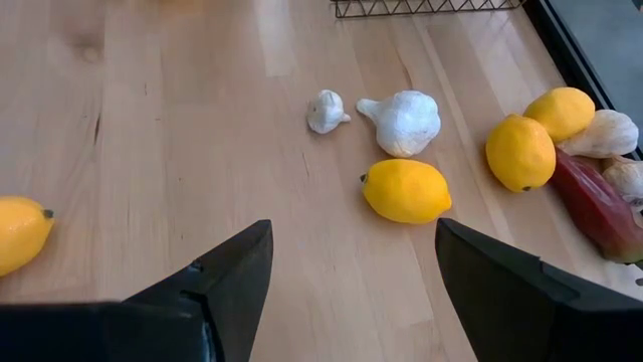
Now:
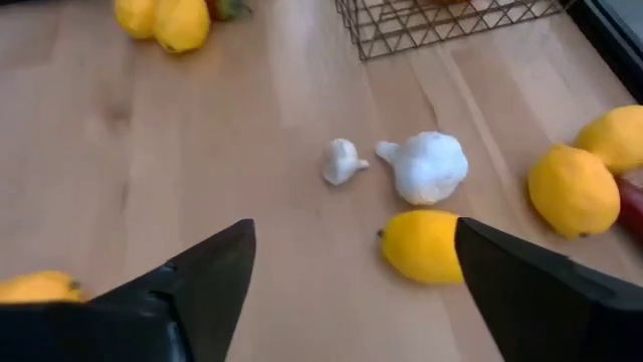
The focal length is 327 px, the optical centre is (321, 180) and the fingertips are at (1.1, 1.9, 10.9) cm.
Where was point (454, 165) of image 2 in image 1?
[431, 122]
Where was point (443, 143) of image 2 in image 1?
[423, 101]
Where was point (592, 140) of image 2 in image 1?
[539, 112]
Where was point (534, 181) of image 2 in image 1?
[492, 141]
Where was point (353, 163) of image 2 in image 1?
[338, 114]
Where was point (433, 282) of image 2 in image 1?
[405, 222]
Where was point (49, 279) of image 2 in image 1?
[24, 204]
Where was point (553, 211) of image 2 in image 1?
[503, 168]
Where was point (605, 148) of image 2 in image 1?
[548, 119]
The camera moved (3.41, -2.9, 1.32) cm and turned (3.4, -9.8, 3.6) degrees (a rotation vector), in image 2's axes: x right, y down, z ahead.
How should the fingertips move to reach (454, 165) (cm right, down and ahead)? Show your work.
In image 1: (431, 122)
Lens distortion: small
Corrected for the turn = (431, 122) rotated by (-3.4, 9.8, -3.6) degrees = (493, 129)
Shift in x = 493 - 454 = 39 px
Pixels from centre = 493 - 321 = 172 px
Depth = (focal length × move right - pixels from centre × move ahead) / shift = (327 × 3.41 - 172 × 1.32) / 39 = (1115.07 - 227.04) / 39 = 888.03 / 39 = 22.8 cm
Right of the camera = (x - centre x) × depth / focal length = (454 - 321) × 22.8 / 327 = 9.3 cm
Down from the camera = (y - centre y) × depth / focal length = (165 - 180) × 22.8 / 327 = -1.0 cm
From the fingertips = (right, down, depth) - fingertips = (9.3, -1.0, 22.8) - (1.1, 1.9, 10.9) = (8.2, -2.9, 11.9) cm
If I closed now, would that point be between the fingertips? no
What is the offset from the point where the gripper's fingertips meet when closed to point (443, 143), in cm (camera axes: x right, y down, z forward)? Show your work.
In image 1: (423, 101)
Lens distortion: small
Corrected for the turn = (423, 101) rotated by (-3.4, 9.8, -3.6) degrees = (482, 108)
Shift in x = 482 - 443 = 39 px
Pixels from centre = 482 - 321 = 161 px
Depth = (focal length × move right - pixels from centre × move ahead) / shift = (327 × 3.41 - 161 × 1.32) / 39 = (1115.07 - 212.52) / 39 = 902.55 / 39 = 23.1 cm
Right of the camera = (x - centre x) × depth / focal length = (443 - 321) × 23.1 / 327 = 8.6 cm
Down from the camera = (y - centre y) × depth / focal length = (143 - 180) × 23.1 / 327 = -2.6 cm
From the fingertips = (right, down, depth) - fingertips = (8.6, -2.6, 23.1) - (1.1, 1.9, 10.9) = (7.5, -4.5, 12.2) cm
If I closed now, would that point be between the fingertips? no
